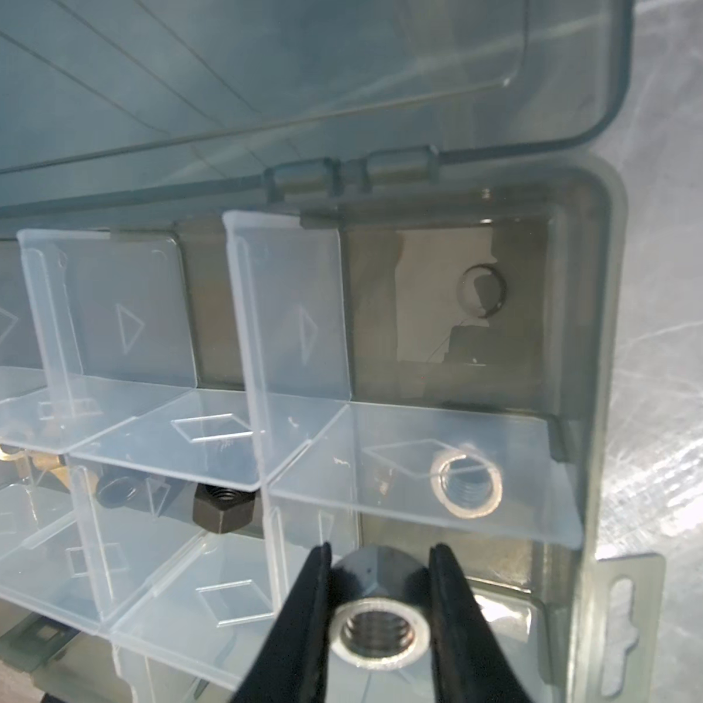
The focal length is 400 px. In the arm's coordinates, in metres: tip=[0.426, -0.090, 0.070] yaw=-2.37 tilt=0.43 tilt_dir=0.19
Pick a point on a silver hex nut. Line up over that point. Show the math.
Silver hex nut: at (382, 633)
Spot straight below the gripper: (376, 566)
Gap right in the picture ≈ 0.004 m
Gap up in the picture ≈ -0.008 m
Picture right, in the arm's axes = (cos(yaw), sin(yaw)) = (cos(-2.37), sin(-2.37)) = (-0.717, -0.697)
Picture up, in the arm's axes = (-sin(yaw), cos(yaw)) = (0.697, -0.717)
Move = gap right × picture right + gap up × picture up = 0.004 × (-0.717, -0.697) + (-0.008) × (0.697, -0.717) = (-0.008, 0.003) m
Target = tip + move = (0.426, -0.090) + (-0.008, 0.003) = (0.418, -0.087) m
Length of the move = √((-0.008)² + 0.003²) = 0.009 m
Lined up already (within 0.02 m)? 0.009 < 0.02, so yes
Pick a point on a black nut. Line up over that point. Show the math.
Black nut: at (224, 505)
Spot straight below the gripper: (376, 566)
Gap right in the picture ≈ -0.076 m
Gap up in the picture ≈ -0.024 m (measured in the arm's xy plane; from this camera angle, the point appears above the landing spot)
Picture right, in the arm's axes = (cos(yaw), sin(yaw)) = (cos(-2.37), sin(-2.37)) = (-0.717, -0.697)
Picture up, in the arm's axes = (-sin(yaw), cos(yaw)) = (0.697, -0.717)
Move = gap right × picture right + gap up × picture up = -0.076 × (-0.717, -0.697) + (-0.024) × (0.697, -0.717) = (0.038, 0.070) m
Target = tip + move = (0.426, -0.090) + (0.038, 0.070) = (0.464, -0.020) m
Length of the move = √(0.038² + 0.070²) = 0.080 m
Lined up already (within 0.02 m)? 0.080 ≥ 0.02, so no
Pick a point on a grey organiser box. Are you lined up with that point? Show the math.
Grey organiser box: at (597, 365)
Spot straight below the gripper: (376, 566)
Gap right in the picture ≈ 0.042 m
Gap up in the picture ≈ 0.049 m
Picture right, in the arm's axes = (cos(yaw), sin(yaw)) = (cos(-2.37), sin(-2.37)) = (-0.717, -0.697)
Picture up, in the arm's axes = (-sin(yaw), cos(yaw)) = (0.697, -0.717)
Move = gap right × picture right + gap up × picture up = 0.042 × (-0.717, -0.697) + 0.049 × (0.697, -0.717) = (0.004, -0.064) m
Target = tip + move = (0.426, -0.090) + (0.004, -0.064) = (0.430, -0.154) m
Length of the move = √(0.004² + (-0.064)²) = 0.064 m
Lined up (within 0.02 m)? 0.064 ≥ 0.02, so no
